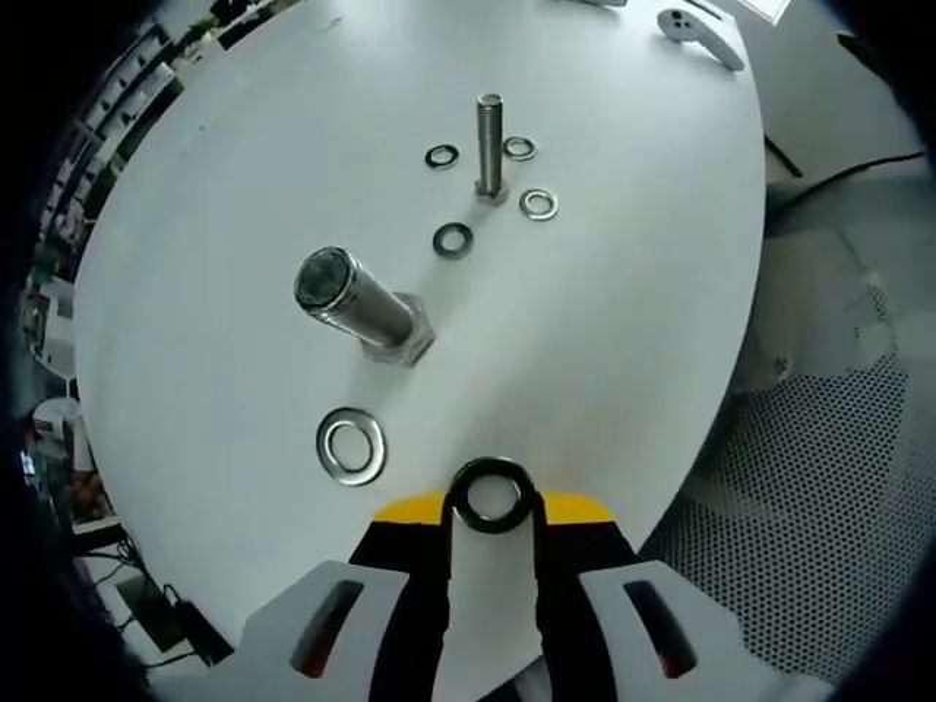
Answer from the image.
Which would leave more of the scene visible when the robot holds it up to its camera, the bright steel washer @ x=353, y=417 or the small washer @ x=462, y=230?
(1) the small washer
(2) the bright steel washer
1
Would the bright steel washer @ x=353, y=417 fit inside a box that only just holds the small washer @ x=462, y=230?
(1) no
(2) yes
1
